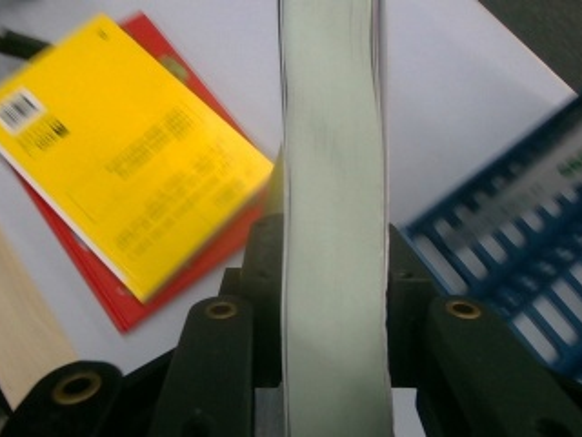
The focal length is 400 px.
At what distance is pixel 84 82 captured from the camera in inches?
12.80

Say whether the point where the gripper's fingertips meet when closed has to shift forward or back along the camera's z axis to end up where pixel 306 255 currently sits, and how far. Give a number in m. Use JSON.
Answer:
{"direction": "back", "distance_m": 0.045}

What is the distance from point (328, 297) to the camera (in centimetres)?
6.8

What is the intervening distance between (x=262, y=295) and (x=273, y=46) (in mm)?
355

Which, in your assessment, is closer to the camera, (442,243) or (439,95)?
(442,243)

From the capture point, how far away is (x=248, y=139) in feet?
1.132

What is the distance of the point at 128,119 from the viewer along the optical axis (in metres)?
0.318

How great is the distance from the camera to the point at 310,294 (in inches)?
2.65

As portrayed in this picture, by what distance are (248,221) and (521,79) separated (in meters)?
0.304

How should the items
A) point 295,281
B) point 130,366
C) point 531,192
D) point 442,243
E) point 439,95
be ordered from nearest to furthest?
point 295,281, point 531,192, point 130,366, point 442,243, point 439,95

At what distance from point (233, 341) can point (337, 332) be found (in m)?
0.017

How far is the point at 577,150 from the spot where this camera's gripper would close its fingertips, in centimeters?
15.4

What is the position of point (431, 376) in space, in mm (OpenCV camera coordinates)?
(25, 27, 69)

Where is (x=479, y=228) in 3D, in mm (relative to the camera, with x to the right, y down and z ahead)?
(134, 7, 283)

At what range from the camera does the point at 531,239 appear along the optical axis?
13.50 inches

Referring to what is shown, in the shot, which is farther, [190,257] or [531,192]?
[190,257]

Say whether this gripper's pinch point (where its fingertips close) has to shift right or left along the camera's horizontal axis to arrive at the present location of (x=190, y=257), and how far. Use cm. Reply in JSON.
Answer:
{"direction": "left", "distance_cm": 8.3}

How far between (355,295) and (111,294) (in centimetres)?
28.1

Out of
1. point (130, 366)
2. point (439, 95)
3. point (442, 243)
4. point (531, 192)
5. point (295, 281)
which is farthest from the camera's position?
point (439, 95)

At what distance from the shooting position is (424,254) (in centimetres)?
33.4

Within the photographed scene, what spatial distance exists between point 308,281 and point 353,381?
18 mm

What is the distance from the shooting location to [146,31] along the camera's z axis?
36.7 centimetres

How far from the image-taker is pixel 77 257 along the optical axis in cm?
30.7

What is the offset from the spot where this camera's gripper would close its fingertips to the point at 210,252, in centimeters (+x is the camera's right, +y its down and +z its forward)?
(-7.0, 2.0, 20.0)

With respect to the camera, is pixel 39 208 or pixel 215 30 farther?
pixel 215 30

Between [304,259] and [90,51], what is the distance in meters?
0.352

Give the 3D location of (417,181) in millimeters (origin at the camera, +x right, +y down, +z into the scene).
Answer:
(113, -33, 356)
